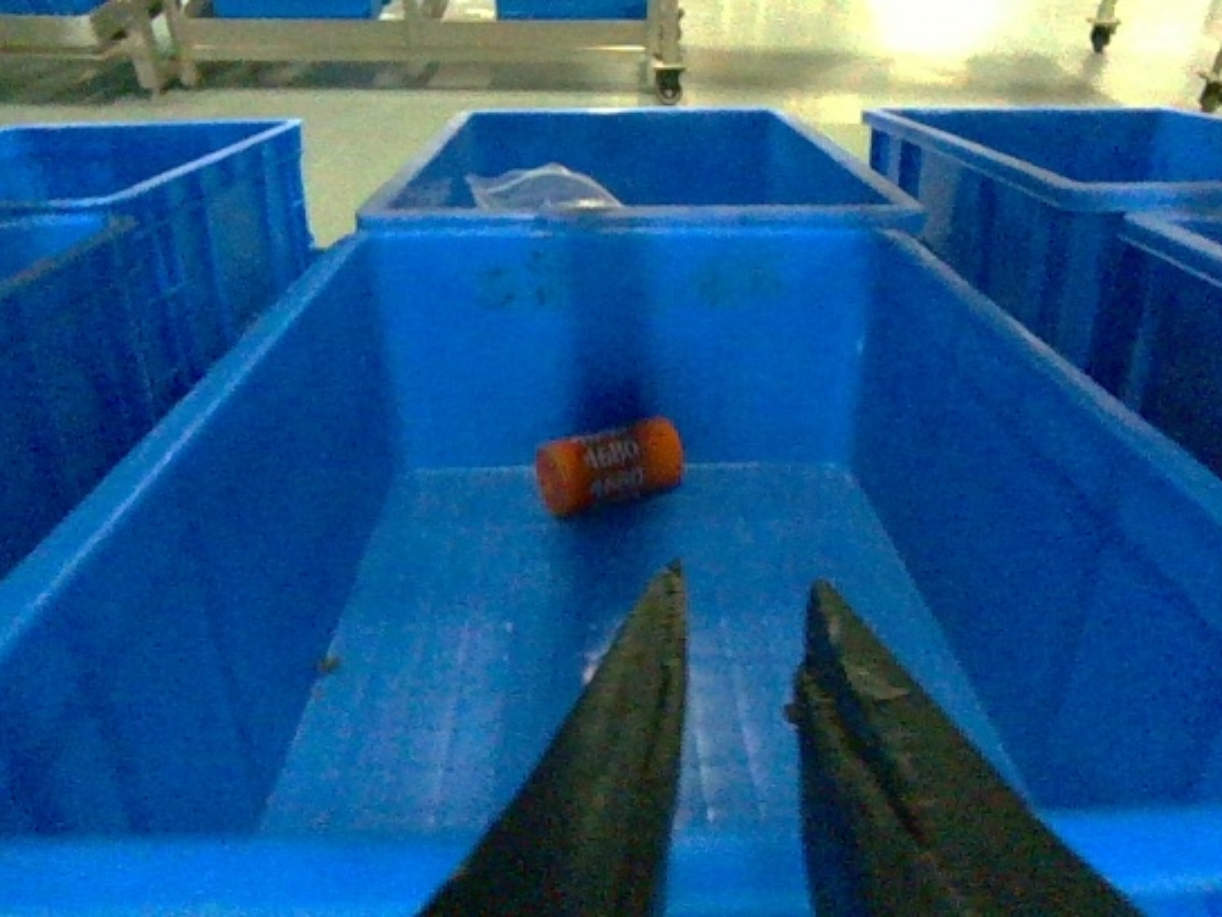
Where is the orange cap at 632,461 relative to the crate at 1025,192 in the image, left or right?
Left.
The orange cap at 632,461 remains still. In the picture, must the crate at 1025,192 travel down or up to get to it?
Down.
Quick one: the orange cap at 632,461 wider than 1 in?
Yes.
